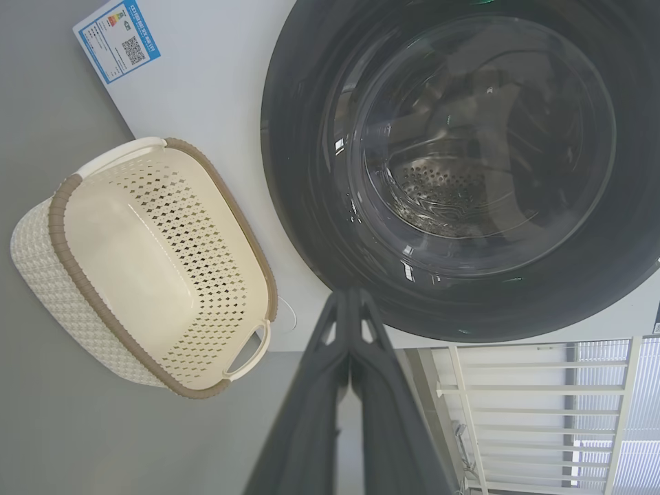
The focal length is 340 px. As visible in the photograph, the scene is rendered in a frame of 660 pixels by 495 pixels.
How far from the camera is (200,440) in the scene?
20.84 inches

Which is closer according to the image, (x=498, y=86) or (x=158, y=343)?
(x=498, y=86)

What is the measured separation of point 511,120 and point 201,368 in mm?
467

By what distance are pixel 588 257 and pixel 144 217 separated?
1.896ft

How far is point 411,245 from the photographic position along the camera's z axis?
449 mm

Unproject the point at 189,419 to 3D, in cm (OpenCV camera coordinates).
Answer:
(-20.9, 25.6, 52.0)

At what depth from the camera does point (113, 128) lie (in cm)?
46.8

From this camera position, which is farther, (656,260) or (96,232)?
(96,232)

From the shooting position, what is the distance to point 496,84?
326 mm

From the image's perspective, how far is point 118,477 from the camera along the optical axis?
0.414 meters

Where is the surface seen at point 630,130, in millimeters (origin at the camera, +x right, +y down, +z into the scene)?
(287, -112, 289)

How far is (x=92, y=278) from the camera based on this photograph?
428mm

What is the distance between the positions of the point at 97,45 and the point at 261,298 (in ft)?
1.263

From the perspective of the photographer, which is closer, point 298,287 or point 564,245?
point 564,245

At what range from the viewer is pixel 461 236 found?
1.390ft

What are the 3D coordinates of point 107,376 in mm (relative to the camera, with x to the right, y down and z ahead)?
(-269, 156, 425)

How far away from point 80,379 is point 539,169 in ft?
1.864

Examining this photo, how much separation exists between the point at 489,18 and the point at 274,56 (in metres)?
0.212

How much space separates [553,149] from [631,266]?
6.07 inches

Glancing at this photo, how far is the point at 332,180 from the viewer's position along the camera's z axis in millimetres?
407

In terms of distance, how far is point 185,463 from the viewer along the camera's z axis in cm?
50.0
